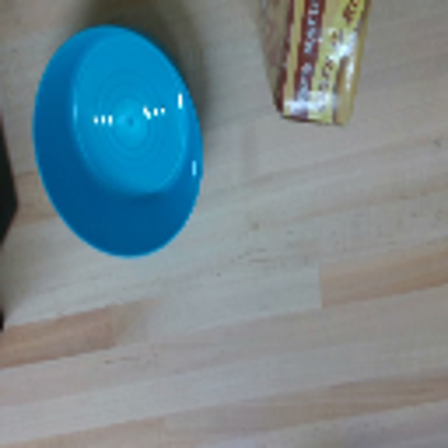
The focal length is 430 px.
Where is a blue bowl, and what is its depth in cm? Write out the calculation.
Location: (113, 141)
Edges: (33, 140), (201, 140)
Size in the image = 201 − 33 = 168 px
Physical size ≈ 14.9 cm
Distance = focal length × physical size / size in the image = 430 × 14.9 / 168 = 38.1 cm
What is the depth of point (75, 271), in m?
0.444
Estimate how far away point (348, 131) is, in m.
0.380
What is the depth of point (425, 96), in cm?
36.7
